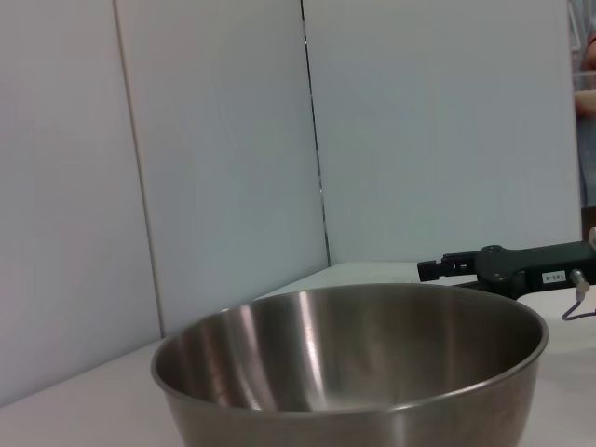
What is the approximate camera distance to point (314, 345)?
0.43m

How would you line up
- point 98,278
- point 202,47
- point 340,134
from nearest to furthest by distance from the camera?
point 98,278 → point 202,47 → point 340,134

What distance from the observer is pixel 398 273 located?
863mm

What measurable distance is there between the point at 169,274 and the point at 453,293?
384 millimetres

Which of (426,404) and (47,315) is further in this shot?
(47,315)

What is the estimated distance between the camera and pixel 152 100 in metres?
0.66

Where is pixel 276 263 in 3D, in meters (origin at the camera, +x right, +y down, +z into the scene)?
(-0.024, 0.057, 0.868)

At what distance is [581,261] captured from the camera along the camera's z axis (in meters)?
0.46

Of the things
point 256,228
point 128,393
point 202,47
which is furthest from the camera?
point 256,228

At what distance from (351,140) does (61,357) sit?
0.57 metres

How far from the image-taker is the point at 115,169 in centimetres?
61.8

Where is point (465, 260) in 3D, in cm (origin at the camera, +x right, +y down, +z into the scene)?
(16.0, 3.2, 52.6)

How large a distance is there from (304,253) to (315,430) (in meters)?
0.70

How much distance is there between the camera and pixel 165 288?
0.68m

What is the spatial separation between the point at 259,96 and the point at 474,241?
0.40m

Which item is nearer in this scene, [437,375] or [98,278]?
[437,375]

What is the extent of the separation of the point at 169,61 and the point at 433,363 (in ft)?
1.56

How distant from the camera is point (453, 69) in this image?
0.84 meters

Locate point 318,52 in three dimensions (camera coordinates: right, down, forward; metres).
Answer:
(0.045, -0.287, 0.941)

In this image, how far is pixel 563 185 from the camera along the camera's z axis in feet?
2.65

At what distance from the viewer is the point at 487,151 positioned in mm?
844

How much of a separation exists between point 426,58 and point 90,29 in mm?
493

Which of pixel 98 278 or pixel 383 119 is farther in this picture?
pixel 383 119
